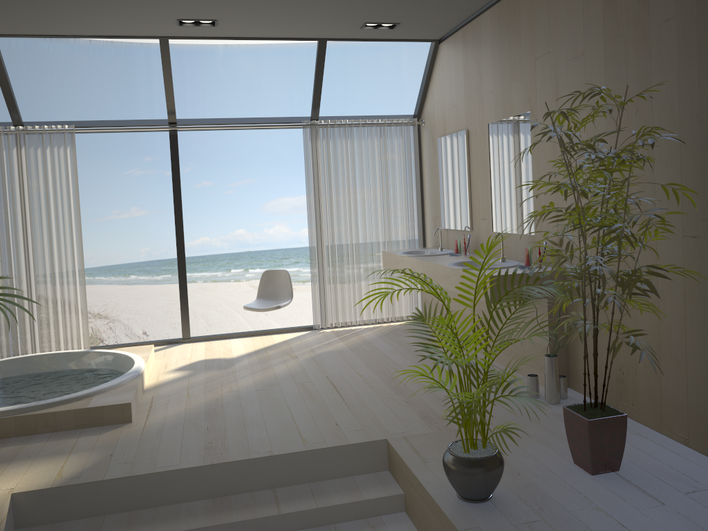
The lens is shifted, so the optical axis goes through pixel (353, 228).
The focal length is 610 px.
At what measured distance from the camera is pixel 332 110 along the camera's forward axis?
16239 mm

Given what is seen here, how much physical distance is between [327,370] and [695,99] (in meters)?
3.07

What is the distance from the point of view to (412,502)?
291 cm

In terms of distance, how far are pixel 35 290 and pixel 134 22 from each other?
2.59m

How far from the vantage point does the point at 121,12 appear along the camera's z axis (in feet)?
14.7

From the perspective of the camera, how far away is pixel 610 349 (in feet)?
8.67

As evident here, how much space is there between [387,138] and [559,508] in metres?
4.31

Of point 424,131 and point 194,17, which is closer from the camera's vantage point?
point 194,17

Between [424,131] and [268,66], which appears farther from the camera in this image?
[268,66]

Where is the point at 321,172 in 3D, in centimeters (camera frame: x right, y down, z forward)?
(-32, -56, 608)

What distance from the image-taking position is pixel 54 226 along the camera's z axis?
554cm

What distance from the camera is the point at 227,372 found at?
4791mm

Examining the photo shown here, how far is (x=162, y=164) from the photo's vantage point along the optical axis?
15.6 m

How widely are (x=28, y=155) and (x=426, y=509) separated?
463cm

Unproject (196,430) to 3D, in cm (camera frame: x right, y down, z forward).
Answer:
(-92, 117, 356)

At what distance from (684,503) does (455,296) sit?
3007mm

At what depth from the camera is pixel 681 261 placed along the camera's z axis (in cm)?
297

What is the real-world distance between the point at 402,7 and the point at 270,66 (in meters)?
12.0

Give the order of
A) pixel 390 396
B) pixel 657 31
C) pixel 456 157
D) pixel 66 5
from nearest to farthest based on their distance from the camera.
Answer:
pixel 657 31 → pixel 390 396 → pixel 66 5 → pixel 456 157

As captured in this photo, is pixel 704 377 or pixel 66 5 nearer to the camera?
pixel 704 377

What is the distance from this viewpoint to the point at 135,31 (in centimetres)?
498

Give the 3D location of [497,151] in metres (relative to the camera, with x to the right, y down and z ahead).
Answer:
(1.12, -0.60, 4.76)

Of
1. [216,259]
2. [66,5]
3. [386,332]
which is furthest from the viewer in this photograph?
[216,259]
